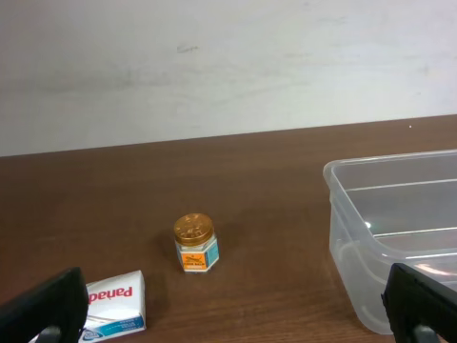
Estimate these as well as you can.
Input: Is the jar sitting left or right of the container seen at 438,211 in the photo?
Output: Left
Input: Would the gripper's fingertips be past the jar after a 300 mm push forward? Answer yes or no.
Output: Yes
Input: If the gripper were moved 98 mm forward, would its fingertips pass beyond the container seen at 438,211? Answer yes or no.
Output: No
